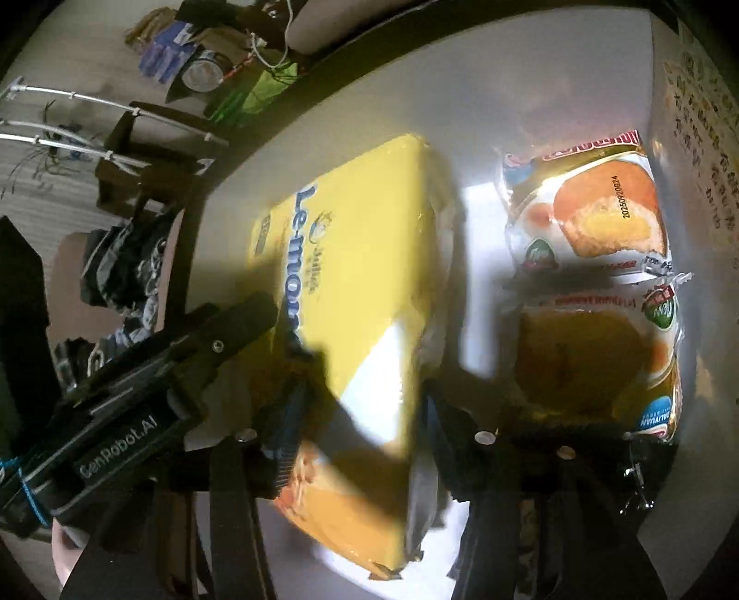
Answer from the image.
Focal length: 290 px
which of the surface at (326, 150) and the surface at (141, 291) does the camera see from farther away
the surface at (141, 291)

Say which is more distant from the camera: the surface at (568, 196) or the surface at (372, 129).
the surface at (372, 129)

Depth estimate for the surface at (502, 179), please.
11.8 cm

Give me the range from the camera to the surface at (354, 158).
13.4 cm

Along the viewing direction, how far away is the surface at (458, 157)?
12.6 cm

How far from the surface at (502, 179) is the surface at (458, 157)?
2.6 cm

